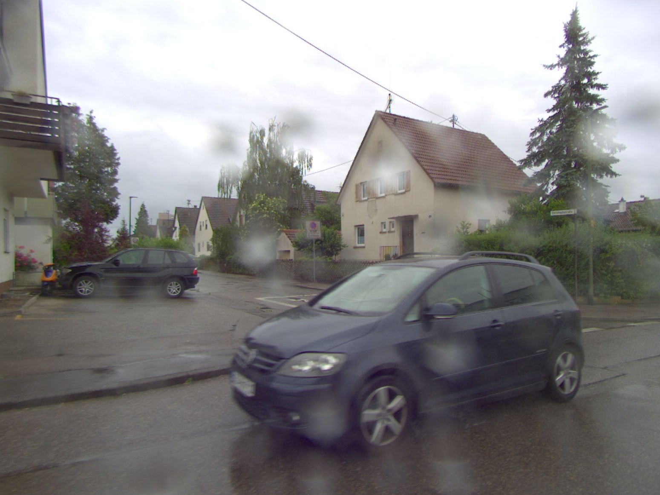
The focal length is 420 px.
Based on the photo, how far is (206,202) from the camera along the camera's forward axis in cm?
5641

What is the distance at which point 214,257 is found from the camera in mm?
39539

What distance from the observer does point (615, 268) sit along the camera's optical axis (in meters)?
14.7

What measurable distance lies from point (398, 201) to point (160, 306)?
16266 millimetres

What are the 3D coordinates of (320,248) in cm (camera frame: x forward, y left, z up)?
(2688, 64, -7)

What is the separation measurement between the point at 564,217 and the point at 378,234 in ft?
37.9

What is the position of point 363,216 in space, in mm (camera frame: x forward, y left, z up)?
(26998, -2094, 1911)

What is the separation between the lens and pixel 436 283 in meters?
5.61

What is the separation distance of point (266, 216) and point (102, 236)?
14990 mm

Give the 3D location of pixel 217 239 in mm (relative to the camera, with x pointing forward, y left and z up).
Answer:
(40584, 10970, 753)

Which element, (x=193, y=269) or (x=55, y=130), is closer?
(x=55, y=130)

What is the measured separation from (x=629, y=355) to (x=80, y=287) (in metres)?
14.5

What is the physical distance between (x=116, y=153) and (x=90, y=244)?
51.3 ft

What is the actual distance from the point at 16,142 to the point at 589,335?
35.9 ft

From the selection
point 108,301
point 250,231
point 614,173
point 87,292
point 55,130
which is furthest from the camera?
point 250,231

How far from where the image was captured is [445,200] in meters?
22.7

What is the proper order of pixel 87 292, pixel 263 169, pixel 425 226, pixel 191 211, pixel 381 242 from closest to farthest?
1. pixel 87 292
2. pixel 425 226
3. pixel 381 242
4. pixel 263 169
5. pixel 191 211

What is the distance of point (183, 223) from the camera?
61.8 m

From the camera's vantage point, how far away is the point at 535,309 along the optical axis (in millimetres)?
4503

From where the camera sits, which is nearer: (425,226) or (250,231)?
(425,226)

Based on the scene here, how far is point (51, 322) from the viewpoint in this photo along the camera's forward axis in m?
8.14

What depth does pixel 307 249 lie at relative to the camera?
26443 millimetres
